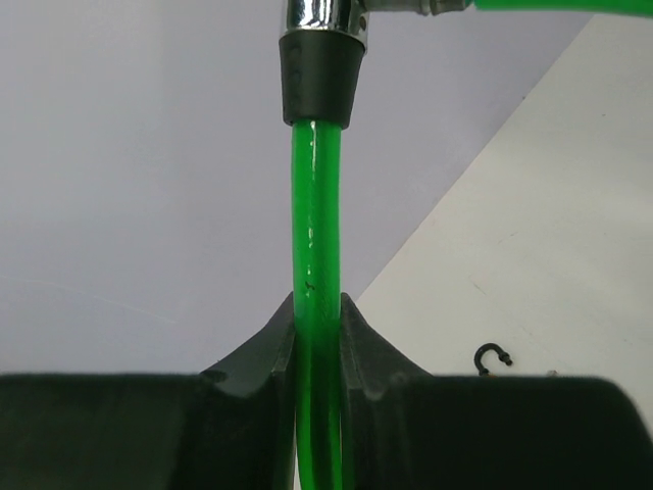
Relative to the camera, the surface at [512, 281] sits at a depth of 0.435m.
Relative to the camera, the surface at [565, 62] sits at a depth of 0.555m.
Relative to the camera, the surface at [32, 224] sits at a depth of 0.521m.
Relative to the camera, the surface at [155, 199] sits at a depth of 0.543m.
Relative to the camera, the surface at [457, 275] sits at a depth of 0.510m.
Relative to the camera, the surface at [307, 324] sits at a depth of 0.104m.
